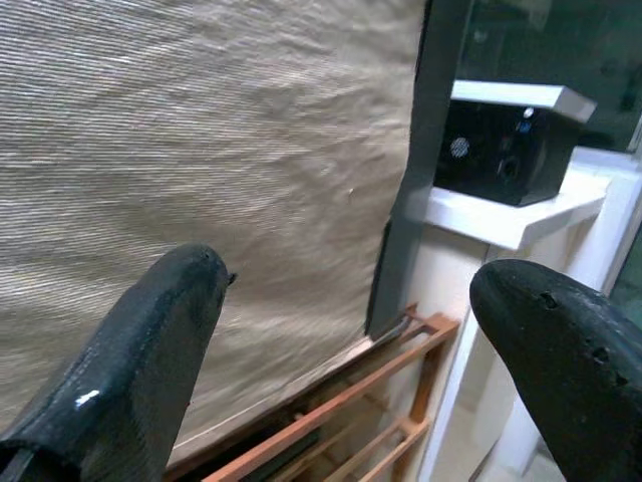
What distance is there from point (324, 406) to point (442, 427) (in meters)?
0.334

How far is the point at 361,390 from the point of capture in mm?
400

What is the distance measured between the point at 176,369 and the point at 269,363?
235 mm

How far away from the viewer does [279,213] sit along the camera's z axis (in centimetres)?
26.1

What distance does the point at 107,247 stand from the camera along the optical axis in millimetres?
191

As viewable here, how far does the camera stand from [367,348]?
0.402m

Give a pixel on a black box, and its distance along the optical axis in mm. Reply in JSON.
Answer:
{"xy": [502, 151], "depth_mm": 572}

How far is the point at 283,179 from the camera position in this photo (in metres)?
0.254

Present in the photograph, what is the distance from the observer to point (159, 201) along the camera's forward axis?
0.661ft

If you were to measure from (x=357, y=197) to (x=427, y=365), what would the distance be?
0.351 meters

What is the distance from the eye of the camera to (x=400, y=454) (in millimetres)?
561

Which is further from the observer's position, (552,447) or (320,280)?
(320,280)

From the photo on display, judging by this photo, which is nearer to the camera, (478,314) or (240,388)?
(478,314)

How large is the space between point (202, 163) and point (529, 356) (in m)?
0.177

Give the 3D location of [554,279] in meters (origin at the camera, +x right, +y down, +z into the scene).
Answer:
(0.046, 0.009, 0.078)

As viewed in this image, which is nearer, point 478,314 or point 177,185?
point 478,314

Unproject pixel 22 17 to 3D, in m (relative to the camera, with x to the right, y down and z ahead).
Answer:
(-0.107, -0.078, 0.148)

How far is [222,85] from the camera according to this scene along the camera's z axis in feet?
0.679
